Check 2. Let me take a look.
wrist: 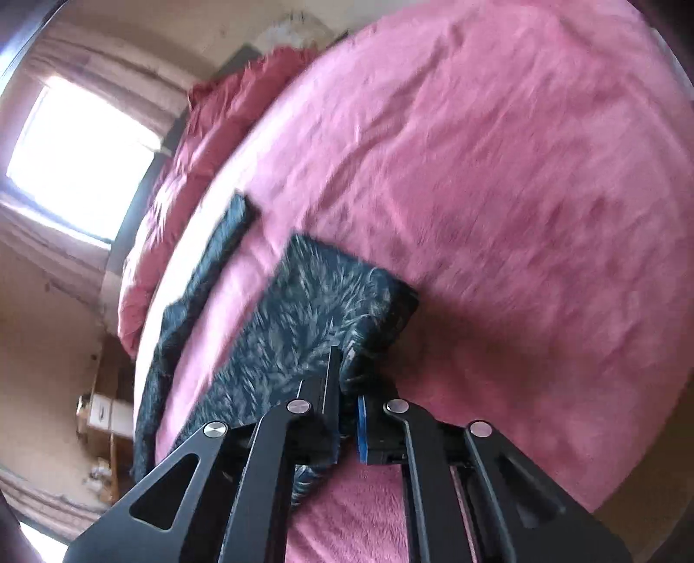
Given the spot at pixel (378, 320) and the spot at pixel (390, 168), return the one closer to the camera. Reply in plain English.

The spot at pixel (378, 320) is in front.

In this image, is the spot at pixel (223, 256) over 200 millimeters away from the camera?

Yes

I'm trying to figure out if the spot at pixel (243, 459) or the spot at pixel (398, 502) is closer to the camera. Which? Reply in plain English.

Should be the spot at pixel (243, 459).

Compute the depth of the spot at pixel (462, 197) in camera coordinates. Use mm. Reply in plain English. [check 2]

It's 136 millimeters away.

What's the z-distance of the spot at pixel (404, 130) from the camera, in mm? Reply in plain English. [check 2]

Estimated at 189 millimeters.

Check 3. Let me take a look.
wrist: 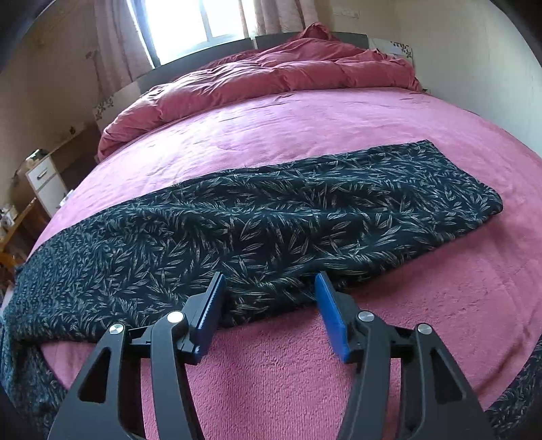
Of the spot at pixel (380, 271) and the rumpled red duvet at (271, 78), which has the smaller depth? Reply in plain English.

The spot at pixel (380, 271) is closer.

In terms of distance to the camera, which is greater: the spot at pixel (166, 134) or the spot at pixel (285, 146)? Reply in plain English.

I think the spot at pixel (166, 134).

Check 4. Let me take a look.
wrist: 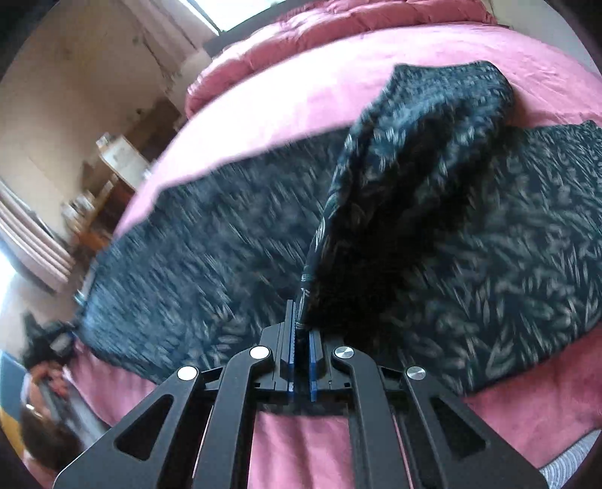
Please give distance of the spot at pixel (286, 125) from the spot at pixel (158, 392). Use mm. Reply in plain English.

Around 277 millimeters.

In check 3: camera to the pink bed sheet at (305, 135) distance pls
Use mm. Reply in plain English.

It's 271 millimeters away.

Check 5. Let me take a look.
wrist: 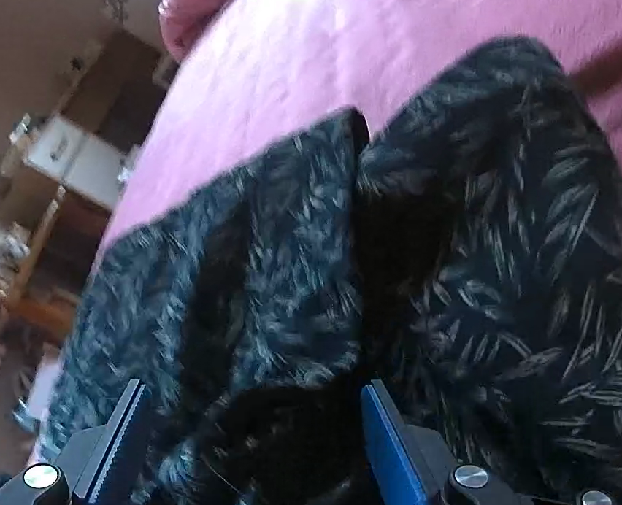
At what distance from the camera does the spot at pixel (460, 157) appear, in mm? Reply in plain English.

Depth: 145 millimeters.

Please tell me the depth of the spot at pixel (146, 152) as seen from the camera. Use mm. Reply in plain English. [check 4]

Roughly 1558 millimeters from the viewpoint.

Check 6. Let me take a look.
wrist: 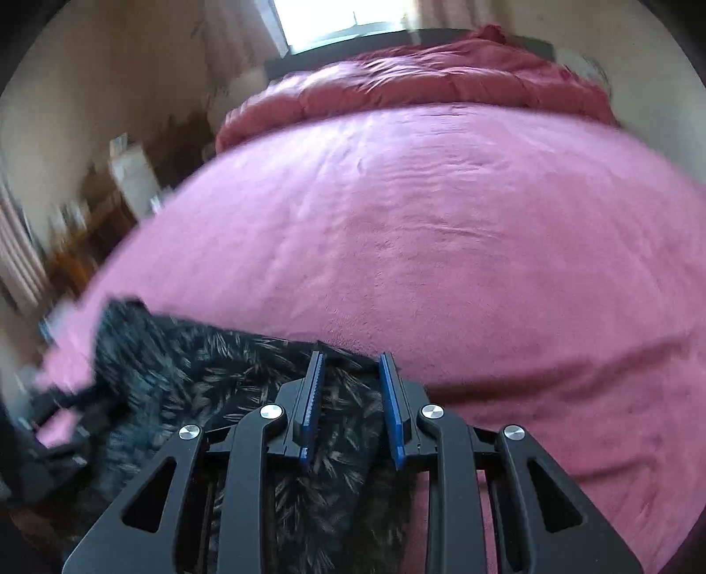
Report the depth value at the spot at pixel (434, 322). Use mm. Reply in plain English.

Maybe 165 millimeters.

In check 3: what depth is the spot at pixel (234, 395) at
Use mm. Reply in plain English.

It's 78 millimeters away.

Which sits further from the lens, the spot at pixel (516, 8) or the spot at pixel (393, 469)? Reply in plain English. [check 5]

I'd go with the spot at pixel (516, 8).

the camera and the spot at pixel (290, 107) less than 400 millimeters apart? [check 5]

Yes

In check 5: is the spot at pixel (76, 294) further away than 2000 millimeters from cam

No

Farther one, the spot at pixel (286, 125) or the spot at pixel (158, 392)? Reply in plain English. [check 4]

I think the spot at pixel (286, 125).

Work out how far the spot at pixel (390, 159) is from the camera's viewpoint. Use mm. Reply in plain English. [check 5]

156 millimeters, roughly.

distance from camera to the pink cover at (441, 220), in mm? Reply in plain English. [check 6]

It's about 237 millimeters away.

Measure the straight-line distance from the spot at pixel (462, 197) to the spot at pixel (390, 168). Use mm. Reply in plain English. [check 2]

Approximately 68 millimeters.

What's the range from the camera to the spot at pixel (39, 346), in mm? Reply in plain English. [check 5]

Roughly 1502 millimeters.

